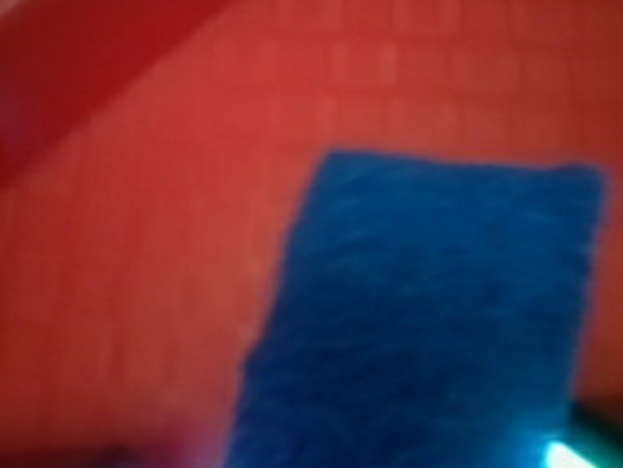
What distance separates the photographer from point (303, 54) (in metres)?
0.082

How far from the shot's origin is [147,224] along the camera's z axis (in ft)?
0.258

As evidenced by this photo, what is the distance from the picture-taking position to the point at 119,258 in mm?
78

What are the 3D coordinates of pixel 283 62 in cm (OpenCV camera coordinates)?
(-0.4, -2.5, 8.2)

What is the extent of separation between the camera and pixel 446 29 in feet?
0.268

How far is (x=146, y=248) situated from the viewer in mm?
78

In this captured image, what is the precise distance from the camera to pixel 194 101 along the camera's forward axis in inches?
3.21

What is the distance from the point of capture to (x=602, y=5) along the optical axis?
0.265 ft

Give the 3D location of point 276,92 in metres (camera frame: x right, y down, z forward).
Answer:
(-0.005, -0.020, 0.081)

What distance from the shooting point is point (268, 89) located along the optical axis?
0.081 metres

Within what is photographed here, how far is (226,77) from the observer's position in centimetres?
8.2
